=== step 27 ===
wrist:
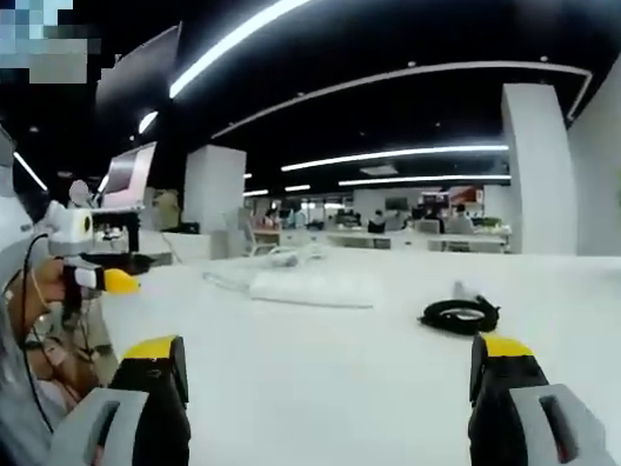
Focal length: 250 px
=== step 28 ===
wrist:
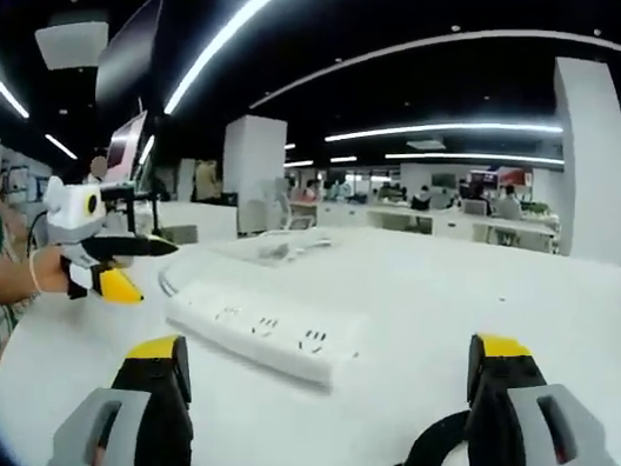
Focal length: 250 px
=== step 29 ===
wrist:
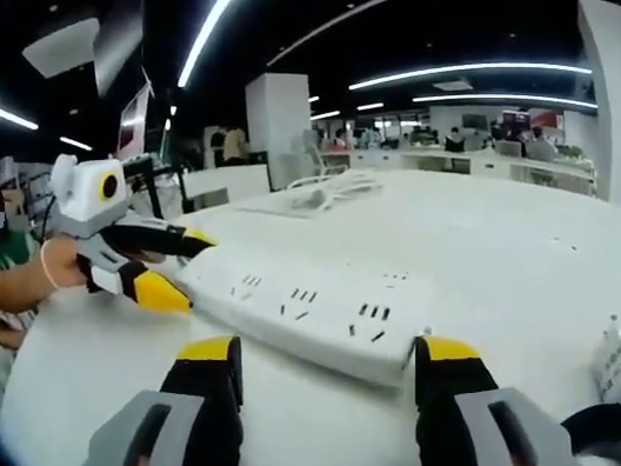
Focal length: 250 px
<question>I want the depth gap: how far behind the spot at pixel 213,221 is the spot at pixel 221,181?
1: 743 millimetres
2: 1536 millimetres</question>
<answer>2</answer>
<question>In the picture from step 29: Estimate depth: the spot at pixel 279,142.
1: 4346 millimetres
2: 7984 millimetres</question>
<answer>1</answer>
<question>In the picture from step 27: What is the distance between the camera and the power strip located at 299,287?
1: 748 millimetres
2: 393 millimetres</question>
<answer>2</answer>
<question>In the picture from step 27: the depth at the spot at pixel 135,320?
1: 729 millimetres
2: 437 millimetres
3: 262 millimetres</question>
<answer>3</answer>
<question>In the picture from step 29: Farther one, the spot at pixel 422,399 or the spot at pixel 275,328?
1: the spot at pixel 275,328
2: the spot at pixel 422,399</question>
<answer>1</answer>
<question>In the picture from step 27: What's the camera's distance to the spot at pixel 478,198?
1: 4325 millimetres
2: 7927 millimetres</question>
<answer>1</answer>
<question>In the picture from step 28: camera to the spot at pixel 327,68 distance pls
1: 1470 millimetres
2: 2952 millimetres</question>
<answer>2</answer>
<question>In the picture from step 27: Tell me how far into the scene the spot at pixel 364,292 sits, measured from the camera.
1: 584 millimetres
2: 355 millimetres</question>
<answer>2</answer>
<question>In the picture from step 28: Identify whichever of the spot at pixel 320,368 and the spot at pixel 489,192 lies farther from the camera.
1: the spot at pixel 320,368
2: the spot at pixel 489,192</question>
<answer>2</answer>
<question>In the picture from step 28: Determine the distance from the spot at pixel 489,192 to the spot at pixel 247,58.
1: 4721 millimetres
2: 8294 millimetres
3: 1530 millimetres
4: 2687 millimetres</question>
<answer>1</answer>
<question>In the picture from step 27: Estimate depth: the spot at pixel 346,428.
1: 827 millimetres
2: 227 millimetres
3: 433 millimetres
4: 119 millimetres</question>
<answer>4</answer>
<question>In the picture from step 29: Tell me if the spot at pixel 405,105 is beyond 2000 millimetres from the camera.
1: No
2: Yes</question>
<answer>2</answer>
